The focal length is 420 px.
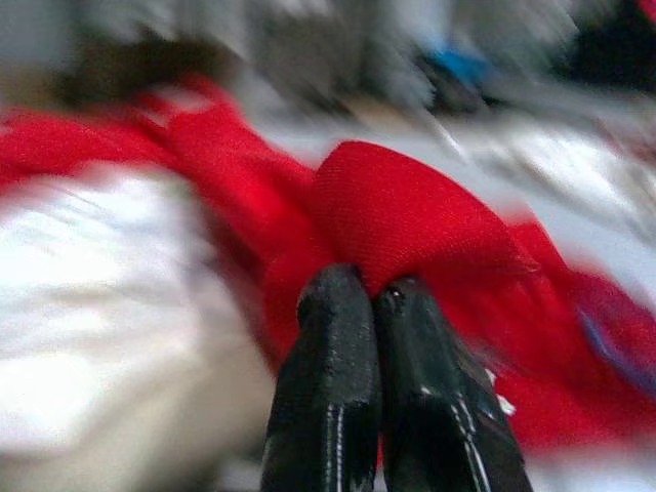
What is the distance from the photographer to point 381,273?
0.271 feet

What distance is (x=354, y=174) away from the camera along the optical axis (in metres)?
0.111

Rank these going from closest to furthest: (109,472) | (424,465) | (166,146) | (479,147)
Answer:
(424,465) → (109,472) → (166,146) → (479,147)

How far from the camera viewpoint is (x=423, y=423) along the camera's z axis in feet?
0.197

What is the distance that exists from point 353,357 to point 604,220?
1.520 feet

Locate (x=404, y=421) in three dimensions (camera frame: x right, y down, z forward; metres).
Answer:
(0.011, 0.026, 0.061)

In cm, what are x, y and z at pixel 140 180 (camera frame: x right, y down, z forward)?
(-11.3, -3.9, 24.6)

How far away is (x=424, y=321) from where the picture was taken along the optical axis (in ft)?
0.227

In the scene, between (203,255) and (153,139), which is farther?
(153,139)

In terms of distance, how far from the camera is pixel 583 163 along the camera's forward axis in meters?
0.523

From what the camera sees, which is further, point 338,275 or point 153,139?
point 153,139

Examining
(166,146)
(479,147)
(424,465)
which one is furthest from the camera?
(479,147)

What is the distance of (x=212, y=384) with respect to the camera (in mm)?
173

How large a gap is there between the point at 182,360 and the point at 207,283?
0.044 m

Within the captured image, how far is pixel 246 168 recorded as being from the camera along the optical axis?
224 mm

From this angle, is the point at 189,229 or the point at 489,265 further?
the point at 189,229

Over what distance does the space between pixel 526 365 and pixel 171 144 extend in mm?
252

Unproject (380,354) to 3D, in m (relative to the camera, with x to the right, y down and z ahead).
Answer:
(0.008, 0.018, 0.070)

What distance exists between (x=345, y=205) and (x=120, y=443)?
11.8 centimetres

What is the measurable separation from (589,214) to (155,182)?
0.424 metres

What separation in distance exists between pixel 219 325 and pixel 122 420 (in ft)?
0.189

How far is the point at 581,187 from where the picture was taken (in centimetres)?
47.5

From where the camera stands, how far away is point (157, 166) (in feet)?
0.887
